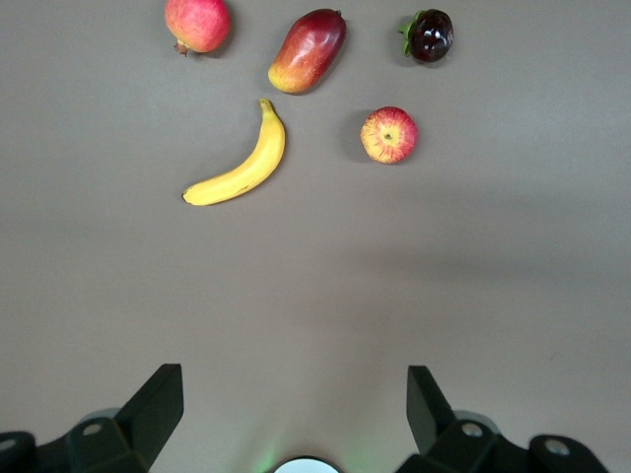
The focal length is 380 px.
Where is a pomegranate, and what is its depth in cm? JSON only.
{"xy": [198, 22], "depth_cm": 47.6}
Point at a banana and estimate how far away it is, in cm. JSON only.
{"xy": [222, 187], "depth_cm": 55.3}
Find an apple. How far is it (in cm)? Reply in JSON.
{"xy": [388, 133], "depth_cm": 49.6}
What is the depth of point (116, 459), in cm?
8.6
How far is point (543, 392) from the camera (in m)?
0.644
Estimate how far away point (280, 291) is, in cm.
62.7
